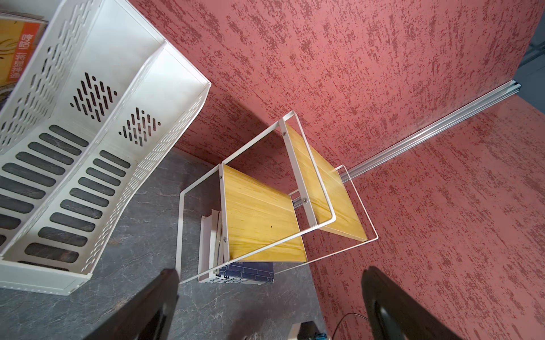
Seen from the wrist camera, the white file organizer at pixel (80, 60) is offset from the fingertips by 29.6 cm left.
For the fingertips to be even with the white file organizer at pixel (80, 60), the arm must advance 27.5 cm.
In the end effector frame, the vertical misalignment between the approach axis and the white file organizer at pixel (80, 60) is 9.5 cm up.
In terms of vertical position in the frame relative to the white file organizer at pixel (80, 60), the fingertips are further down.
